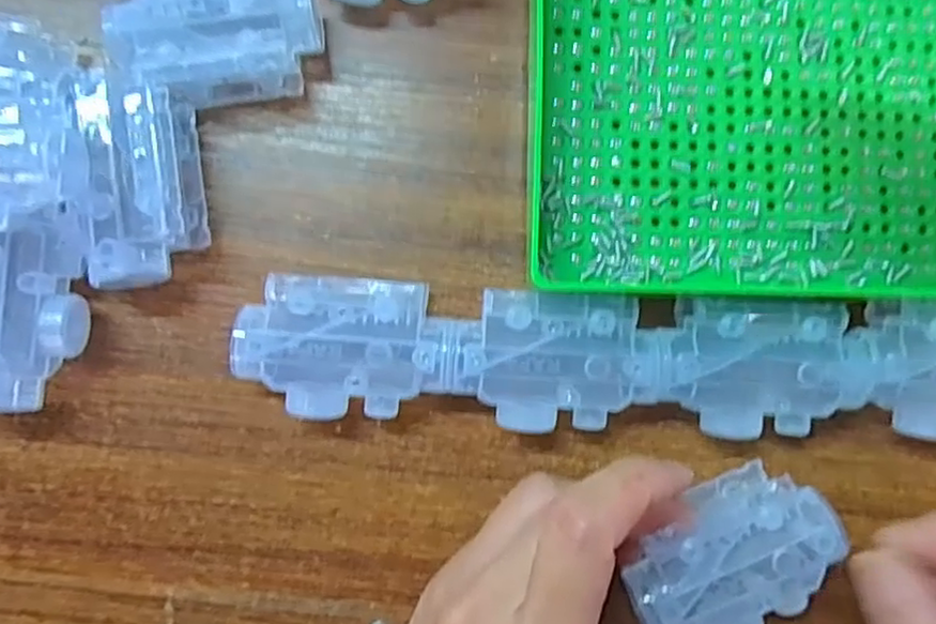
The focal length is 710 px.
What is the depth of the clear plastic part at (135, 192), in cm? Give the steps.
Edges: (111, 72), (125, 290)
Physical size: about 7.3 cm
Size in pixels = sqrt((125 - 111)^2 + (290 - 72)^2) = 218 px
Distance = focal length * physical size / size in pixels = 710 * 7.3 / 218 = 23.8 cm
